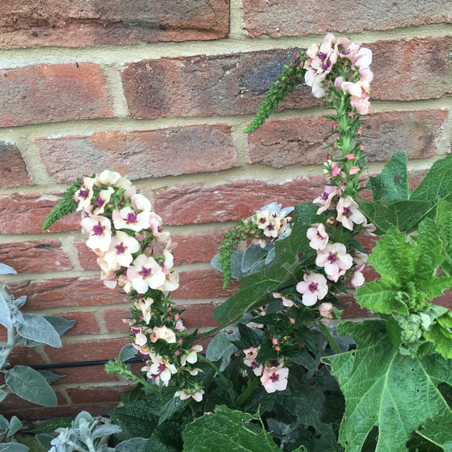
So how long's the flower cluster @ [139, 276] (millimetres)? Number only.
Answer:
202
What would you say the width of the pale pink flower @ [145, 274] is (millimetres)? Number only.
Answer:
29
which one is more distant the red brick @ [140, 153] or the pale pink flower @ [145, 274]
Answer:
red brick
